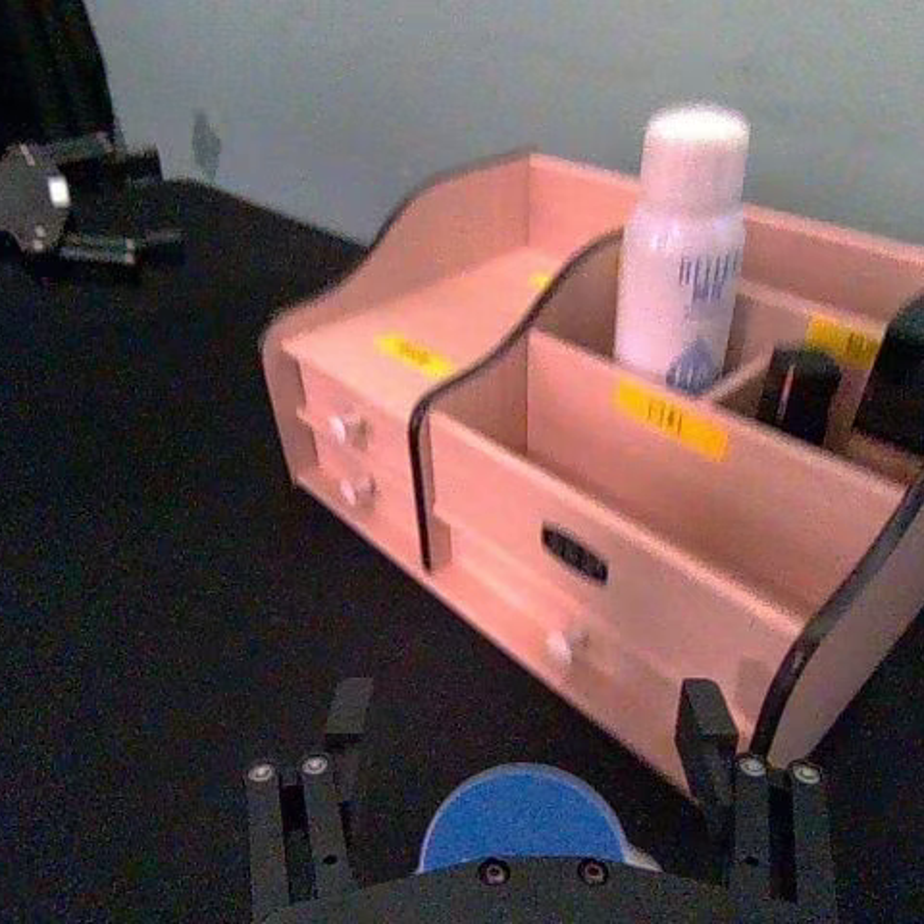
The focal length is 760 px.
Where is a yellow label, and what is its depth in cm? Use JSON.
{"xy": [640, 403], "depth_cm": 29.2}
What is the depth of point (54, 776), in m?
0.28
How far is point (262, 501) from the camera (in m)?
0.41
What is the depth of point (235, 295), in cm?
62.1
